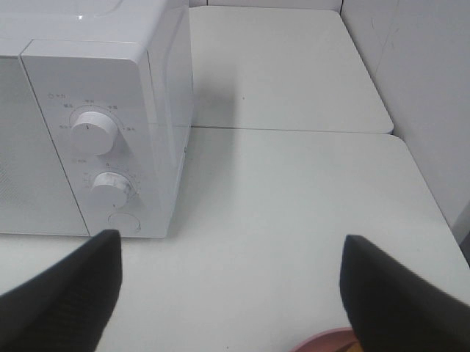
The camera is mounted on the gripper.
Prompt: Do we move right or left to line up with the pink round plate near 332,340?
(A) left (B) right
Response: B

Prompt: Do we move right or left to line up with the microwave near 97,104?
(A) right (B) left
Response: B

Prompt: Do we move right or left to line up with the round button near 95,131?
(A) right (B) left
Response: B

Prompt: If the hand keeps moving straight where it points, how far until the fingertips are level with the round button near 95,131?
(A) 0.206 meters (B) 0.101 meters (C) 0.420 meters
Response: A

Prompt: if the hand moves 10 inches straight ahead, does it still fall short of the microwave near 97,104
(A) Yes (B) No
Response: B

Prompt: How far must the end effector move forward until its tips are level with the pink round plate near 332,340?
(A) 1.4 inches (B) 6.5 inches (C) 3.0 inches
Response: B

